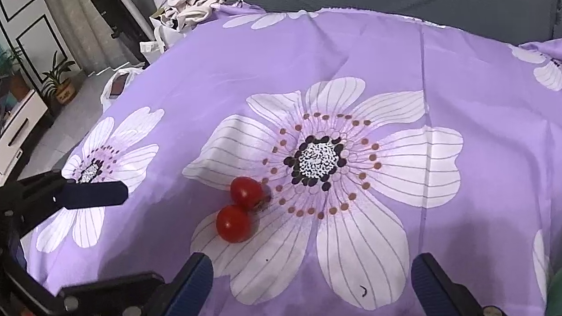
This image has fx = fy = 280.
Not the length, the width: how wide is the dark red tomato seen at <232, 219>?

Something like 1.1 inches.

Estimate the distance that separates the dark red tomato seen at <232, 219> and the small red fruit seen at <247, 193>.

Roughly 1.0 inches in a straight line.

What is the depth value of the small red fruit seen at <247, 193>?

It's about 8.5 inches away.

